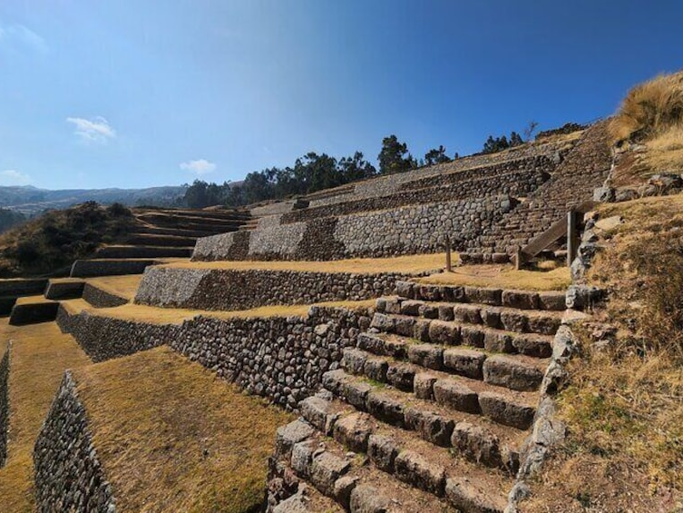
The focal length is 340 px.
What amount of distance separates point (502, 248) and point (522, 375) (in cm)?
652

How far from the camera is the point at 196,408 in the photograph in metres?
7.54

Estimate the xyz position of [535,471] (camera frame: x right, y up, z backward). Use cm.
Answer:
(128, -142, -226)

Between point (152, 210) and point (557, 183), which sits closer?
point (557, 183)

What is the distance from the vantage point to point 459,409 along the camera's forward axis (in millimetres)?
3453

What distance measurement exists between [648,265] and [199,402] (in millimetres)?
8405

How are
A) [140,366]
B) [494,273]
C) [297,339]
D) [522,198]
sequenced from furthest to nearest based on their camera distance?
[522,198] → [140,366] → [297,339] → [494,273]

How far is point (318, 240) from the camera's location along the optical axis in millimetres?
15293

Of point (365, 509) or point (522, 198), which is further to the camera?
point (522, 198)

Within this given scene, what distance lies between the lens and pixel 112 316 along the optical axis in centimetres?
1518

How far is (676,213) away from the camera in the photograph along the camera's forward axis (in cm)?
432

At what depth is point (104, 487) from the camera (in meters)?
5.44

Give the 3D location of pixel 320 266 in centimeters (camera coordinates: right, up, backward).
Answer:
(-77, -36, -1236)

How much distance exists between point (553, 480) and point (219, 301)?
45.8ft

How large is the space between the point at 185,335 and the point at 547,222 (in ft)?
35.9

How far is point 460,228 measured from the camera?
37.6 feet

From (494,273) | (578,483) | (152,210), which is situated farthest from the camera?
(152,210)

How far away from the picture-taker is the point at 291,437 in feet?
13.2

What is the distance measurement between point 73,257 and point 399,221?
3998 cm

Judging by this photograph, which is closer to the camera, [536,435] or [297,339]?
[536,435]

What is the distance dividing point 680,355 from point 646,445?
1026mm

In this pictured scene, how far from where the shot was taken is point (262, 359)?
8.04 metres

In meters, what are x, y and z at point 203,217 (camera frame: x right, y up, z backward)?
(-20.87, 5.89, -51.02)
